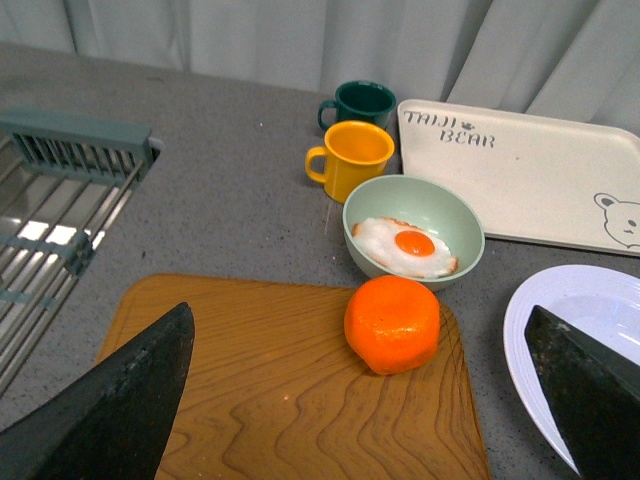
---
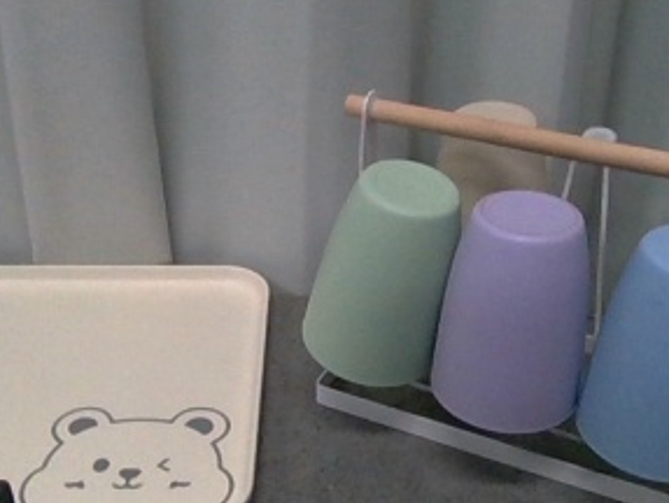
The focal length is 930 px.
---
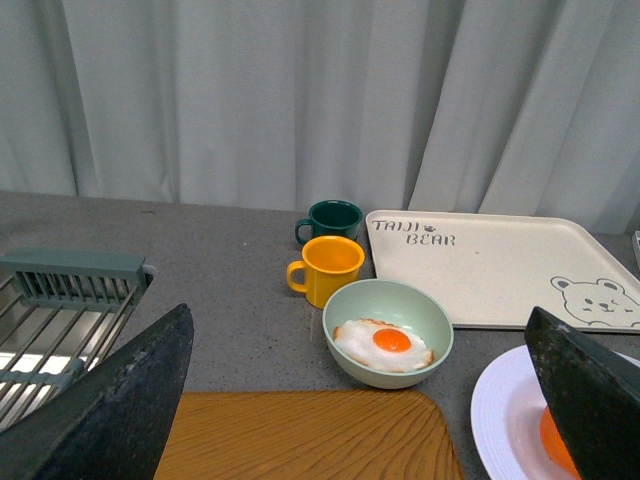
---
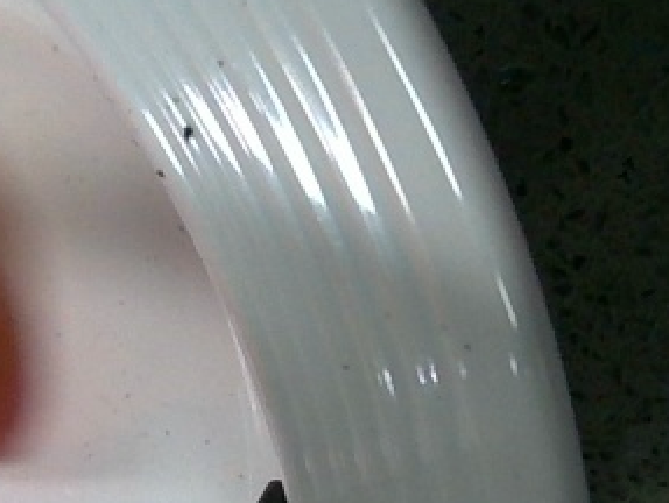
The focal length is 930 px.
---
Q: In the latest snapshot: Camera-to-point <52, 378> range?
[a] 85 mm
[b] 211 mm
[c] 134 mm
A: c
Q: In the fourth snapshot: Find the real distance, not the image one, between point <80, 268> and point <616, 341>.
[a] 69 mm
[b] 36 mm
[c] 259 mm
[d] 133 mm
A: a
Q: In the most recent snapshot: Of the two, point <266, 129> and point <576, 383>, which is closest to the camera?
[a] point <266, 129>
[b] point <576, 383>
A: a
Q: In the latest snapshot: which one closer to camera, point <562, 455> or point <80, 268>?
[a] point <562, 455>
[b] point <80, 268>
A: a
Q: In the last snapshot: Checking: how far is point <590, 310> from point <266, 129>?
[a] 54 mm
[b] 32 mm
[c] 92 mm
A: a
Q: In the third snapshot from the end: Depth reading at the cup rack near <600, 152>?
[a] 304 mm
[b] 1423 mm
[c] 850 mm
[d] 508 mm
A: d
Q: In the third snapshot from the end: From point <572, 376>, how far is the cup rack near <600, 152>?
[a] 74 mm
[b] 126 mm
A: b
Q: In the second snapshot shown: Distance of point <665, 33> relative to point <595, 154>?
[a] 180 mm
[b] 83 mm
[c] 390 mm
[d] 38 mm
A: a
